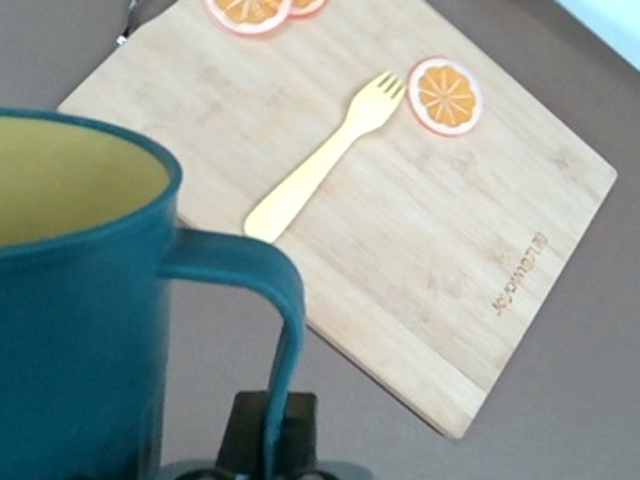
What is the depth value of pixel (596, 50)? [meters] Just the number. 0.559
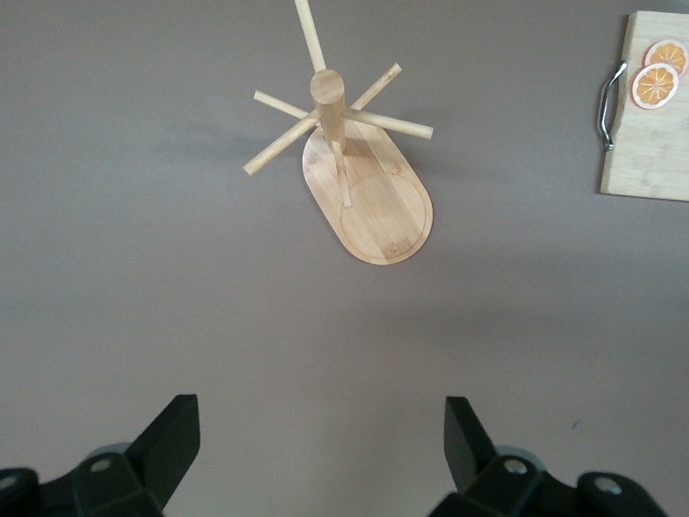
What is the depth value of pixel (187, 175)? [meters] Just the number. 0.585
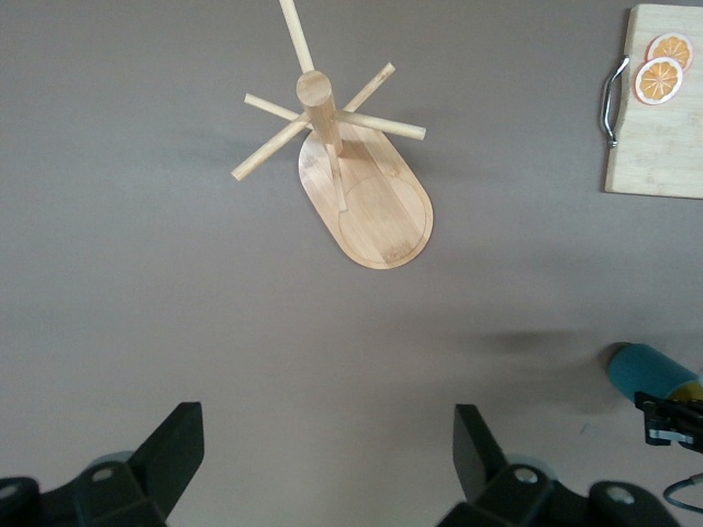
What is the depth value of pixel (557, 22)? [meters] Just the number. 0.558
